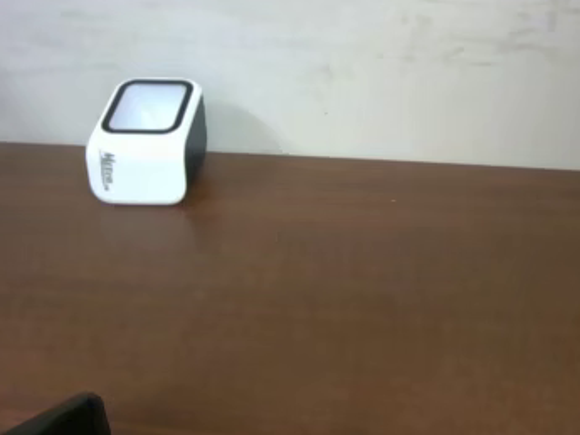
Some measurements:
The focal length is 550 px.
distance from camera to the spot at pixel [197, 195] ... 56.1 cm
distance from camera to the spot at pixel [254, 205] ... 53.7 cm
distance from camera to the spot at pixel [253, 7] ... 57.7 cm
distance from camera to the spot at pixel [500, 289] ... 39.8 cm
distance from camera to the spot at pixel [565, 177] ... 56.7 cm
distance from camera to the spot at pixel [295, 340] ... 36.6 cm
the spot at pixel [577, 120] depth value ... 55.5 cm
